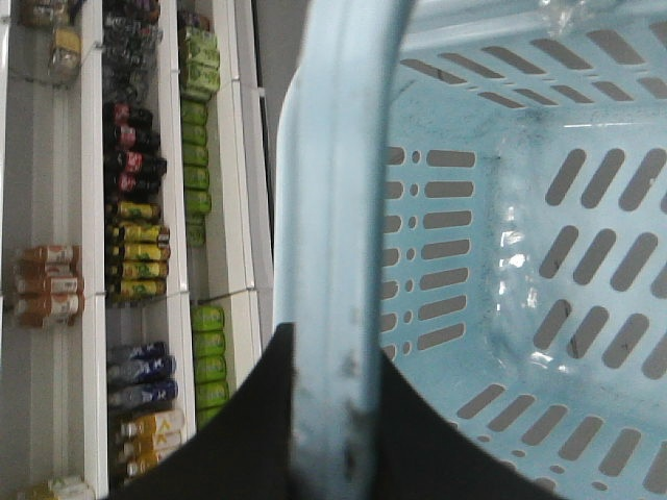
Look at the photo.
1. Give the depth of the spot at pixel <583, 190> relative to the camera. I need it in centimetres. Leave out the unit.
27.5
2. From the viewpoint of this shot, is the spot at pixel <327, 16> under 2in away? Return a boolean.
false
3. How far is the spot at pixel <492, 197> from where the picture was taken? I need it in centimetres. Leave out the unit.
30.4
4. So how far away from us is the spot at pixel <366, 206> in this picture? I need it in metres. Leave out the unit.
0.087
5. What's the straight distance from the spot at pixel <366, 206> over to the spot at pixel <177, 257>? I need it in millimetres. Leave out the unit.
1919
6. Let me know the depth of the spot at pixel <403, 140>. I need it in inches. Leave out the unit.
10.7
